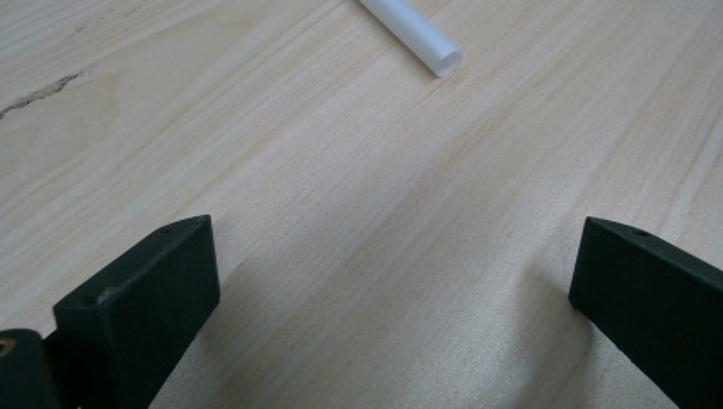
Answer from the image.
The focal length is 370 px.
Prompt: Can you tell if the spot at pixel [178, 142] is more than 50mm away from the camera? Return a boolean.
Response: True

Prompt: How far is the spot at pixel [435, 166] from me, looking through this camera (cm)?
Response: 11.8cm.

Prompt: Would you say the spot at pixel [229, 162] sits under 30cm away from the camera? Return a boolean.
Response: True

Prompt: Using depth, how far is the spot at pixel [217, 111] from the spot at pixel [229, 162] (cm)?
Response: 2.2cm.

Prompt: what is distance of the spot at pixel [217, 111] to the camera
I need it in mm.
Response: 127mm.

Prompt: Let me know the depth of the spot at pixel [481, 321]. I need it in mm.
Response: 96mm.

